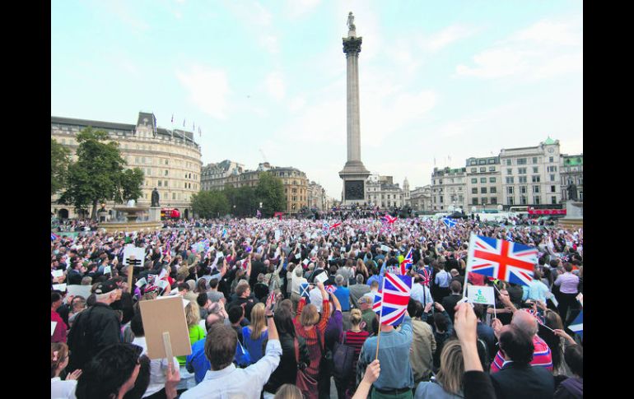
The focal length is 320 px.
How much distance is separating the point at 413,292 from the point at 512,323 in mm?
3839

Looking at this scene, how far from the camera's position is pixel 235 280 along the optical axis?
8.49 metres

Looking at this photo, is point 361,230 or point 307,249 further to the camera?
point 361,230

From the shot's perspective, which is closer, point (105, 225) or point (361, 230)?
point (361, 230)

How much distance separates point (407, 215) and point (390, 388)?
154 ft

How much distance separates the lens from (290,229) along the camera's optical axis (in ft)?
89.7

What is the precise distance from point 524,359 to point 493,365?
4.34 feet

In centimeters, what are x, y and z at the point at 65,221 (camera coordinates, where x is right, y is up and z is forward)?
(-4005, -354, 5028)

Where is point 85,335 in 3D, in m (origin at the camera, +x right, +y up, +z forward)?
(-3.33, -1.95, 4.54)

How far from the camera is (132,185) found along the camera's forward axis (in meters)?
60.0

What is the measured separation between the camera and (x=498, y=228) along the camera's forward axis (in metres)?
29.2

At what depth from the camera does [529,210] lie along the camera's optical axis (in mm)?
60875

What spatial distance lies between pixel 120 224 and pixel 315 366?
1368 inches

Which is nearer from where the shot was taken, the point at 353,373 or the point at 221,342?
the point at 221,342

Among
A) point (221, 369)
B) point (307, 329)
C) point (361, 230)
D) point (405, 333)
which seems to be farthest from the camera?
point (361, 230)

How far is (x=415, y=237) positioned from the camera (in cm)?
1972

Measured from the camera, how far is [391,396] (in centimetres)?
364

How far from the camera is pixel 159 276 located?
834cm

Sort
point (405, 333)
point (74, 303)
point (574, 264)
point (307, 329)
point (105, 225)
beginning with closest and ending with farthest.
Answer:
point (405, 333)
point (307, 329)
point (74, 303)
point (574, 264)
point (105, 225)

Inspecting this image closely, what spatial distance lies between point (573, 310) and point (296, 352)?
7.20 m

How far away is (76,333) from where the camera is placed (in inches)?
179

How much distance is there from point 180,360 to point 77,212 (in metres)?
78.2

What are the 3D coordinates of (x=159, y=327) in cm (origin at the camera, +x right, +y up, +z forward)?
(-167, -136, 335)
